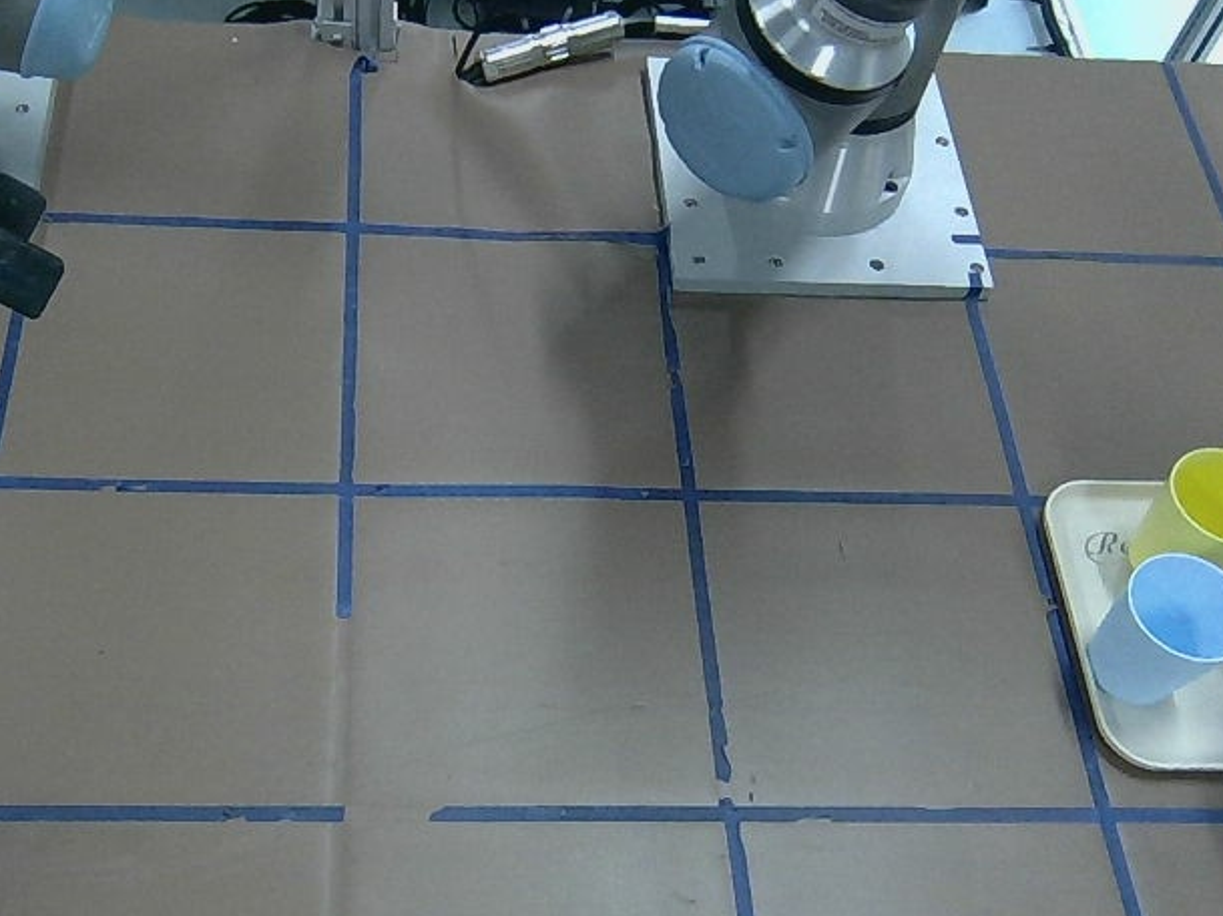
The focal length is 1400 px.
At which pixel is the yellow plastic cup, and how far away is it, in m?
(1217, 505), 0.944 m
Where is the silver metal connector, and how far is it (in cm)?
(559, 41), 118.4 cm
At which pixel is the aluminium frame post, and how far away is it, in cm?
(358, 7), 116.0 cm
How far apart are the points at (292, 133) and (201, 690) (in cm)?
50.6
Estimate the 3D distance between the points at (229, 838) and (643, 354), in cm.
47.3
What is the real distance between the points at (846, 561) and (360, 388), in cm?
36.4
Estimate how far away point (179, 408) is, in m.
1.00
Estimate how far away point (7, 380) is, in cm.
100.1
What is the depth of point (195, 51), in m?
1.18
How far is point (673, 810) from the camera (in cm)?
86.4
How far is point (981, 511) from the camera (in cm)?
98.7
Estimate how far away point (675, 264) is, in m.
1.08
